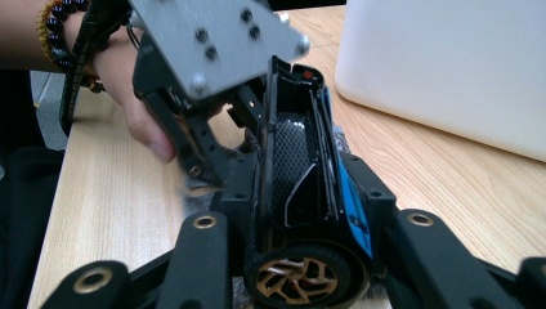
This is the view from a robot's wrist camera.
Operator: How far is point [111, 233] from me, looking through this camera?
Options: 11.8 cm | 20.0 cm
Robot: 20.0 cm
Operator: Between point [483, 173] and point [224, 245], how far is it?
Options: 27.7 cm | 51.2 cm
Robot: 27.7 cm
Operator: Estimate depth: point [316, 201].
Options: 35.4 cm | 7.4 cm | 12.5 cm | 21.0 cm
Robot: 7.4 cm
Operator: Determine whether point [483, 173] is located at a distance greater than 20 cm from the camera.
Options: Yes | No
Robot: Yes
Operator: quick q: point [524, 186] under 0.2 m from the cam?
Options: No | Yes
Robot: No
